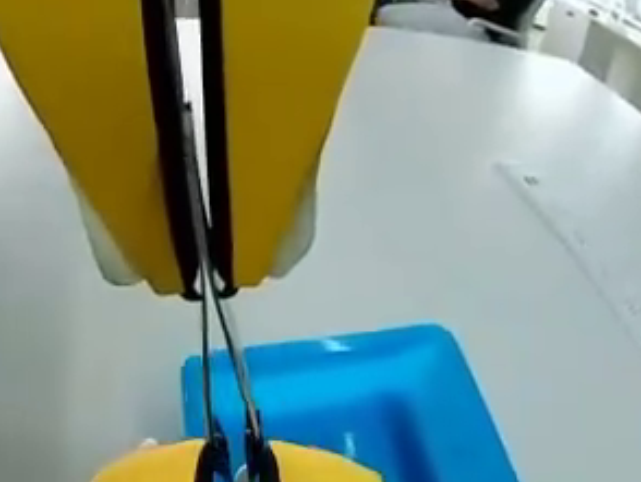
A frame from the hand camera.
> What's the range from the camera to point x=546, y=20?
280.9 centimeters.
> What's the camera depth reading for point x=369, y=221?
34.3 centimeters.
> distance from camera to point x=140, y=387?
21.1 centimeters.
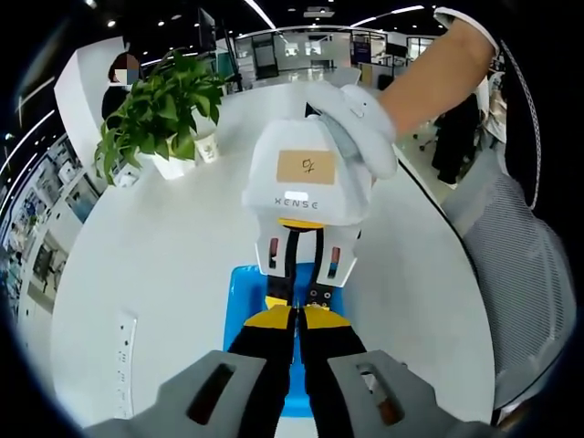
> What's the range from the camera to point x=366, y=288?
23.2 centimeters.
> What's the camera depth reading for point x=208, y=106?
34.5 centimeters.
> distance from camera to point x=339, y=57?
383.6 centimeters.
